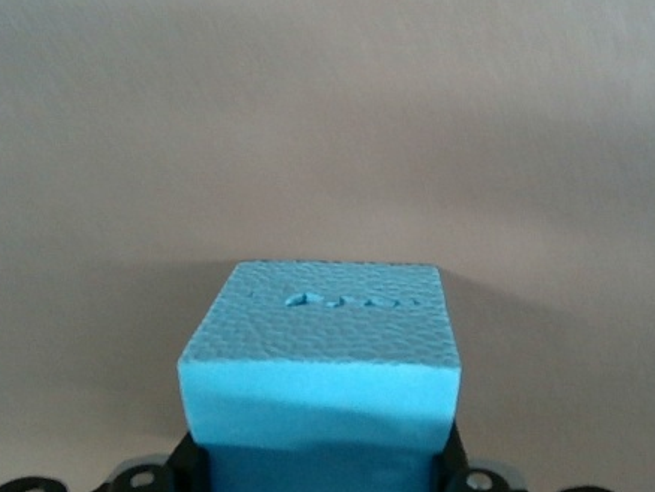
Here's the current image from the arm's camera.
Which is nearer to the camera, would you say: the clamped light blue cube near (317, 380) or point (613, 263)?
the clamped light blue cube near (317, 380)

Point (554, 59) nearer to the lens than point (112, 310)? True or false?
true

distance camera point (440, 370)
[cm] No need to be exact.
about 12 centimetres

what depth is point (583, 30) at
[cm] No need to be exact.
about 14 centimetres

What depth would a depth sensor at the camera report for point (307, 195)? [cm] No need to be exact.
about 17 centimetres

